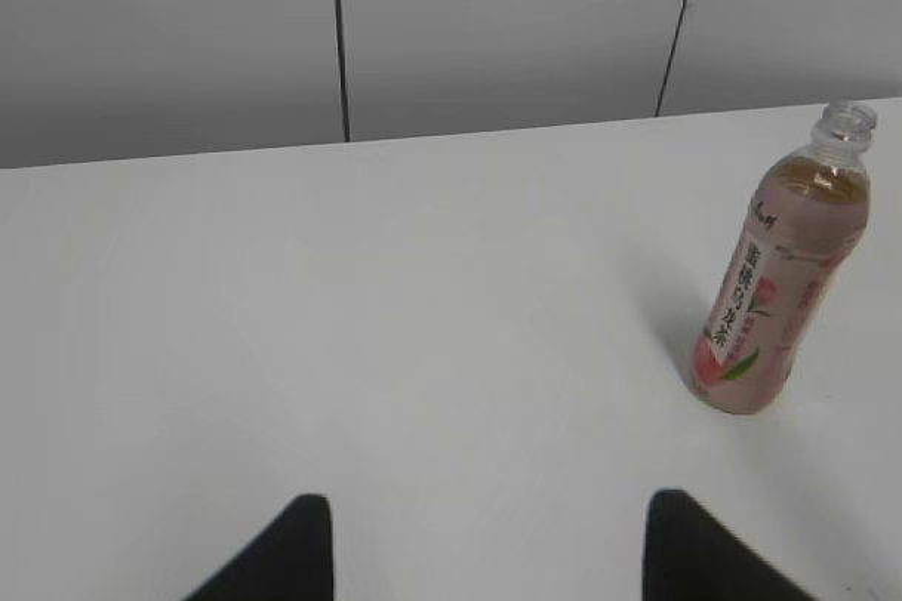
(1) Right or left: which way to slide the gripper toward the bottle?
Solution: right
